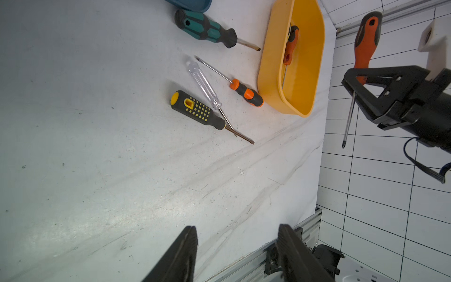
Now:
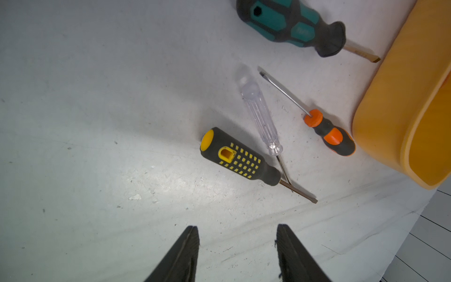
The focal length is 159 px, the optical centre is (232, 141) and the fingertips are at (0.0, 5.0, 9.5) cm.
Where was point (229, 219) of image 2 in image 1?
[200, 162]
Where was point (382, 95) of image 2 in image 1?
[266, 67]
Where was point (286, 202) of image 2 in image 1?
[235, 146]
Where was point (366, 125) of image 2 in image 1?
[264, 86]
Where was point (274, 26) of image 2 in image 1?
[198, 30]
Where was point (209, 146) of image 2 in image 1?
[177, 100]
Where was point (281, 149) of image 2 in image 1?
[221, 104]
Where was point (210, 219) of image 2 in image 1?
[186, 162]
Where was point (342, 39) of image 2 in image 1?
[235, 37]
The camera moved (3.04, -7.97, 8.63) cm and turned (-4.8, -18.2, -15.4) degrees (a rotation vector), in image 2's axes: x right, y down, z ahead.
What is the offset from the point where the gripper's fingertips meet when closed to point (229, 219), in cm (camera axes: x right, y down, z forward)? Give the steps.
Match in image 1: (200, 162)
Lens distortion: small
With the camera's turn undone = (200, 162) rotated by (4.8, 18.2, 15.4) degrees = (248, 146)
Disparity in y = 146 - 219 = -73 px
Pixels from centre = 146 - 141 = 5 px
Depth = (focal length * move down - pixels from centre * move ahead) / disparity = (159 * (-7.97) - 5 * 8.63) / (-73) = (-1267.23 - 43.15) / (-73) = -1310.38 / (-73) = 18.0 cm
Right of the camera ≈ -0.4 cm
Down from the camera ≈ 8.3 cm
Offset = (right, down, depth) - fingertips = (-0.4, 8.3, 18.0) - (0.0, 5.0, 9.5) = (-0.4, 3.3, 8.5) cm
Between the fingers? no
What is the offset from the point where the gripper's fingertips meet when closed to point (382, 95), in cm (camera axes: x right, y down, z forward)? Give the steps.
Match in image 1: (266, 67)
Lens distortion: small, but non-square pixels can throw off triangulation
Estimated depth ≈ 17.5 cm
Right of the camera ≈ 16.5 cm
Down from the camera ≈ -4.8 cm
Offset = (right, down, depth) - fingertips = (16.5, -4.8, 17.5) - (0.0, 5.0, 9.5) = (16.5, -9.8, 8.0) cm
Between the fingers? no
